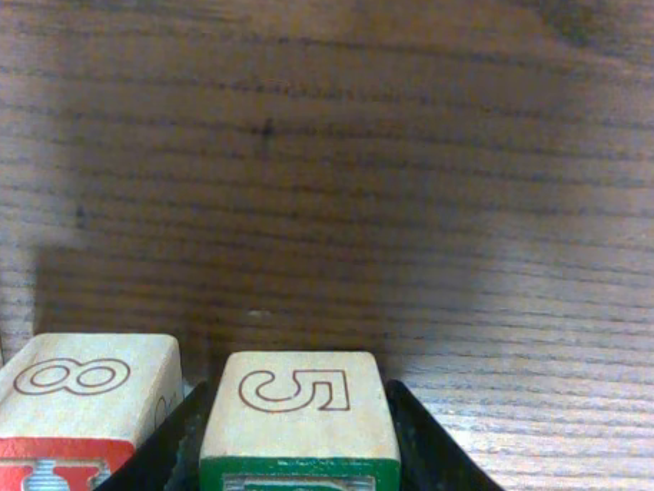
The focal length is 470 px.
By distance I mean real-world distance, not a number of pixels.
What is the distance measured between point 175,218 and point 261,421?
0.129 ft

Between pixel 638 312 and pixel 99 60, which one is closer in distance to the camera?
pixel 99 60

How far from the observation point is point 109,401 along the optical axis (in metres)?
0.072

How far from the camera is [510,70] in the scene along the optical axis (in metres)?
0.082

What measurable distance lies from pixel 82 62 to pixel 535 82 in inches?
3.07

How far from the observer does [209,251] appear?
3.45 inches

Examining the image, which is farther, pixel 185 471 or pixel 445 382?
pixel 445 382

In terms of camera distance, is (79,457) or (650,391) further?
(650,391)

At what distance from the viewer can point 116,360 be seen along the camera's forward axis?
0.083 meters

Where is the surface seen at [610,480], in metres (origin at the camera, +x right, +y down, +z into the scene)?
(0.067, 0.056, 0.115)

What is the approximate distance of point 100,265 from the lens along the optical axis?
3.41 inches

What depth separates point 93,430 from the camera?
0.218 feet

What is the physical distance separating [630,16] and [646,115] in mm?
17

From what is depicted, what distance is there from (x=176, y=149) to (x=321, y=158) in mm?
26

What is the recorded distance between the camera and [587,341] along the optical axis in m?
0.102

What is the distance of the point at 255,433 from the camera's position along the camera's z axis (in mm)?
72

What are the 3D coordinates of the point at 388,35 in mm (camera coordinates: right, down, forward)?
(10, -35, 79)

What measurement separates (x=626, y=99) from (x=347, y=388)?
71 millimetres

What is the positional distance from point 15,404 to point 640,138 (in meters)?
0.117

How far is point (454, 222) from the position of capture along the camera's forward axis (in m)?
0.090

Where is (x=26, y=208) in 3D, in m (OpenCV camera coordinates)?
(-0.056, -0.007, 0.082)
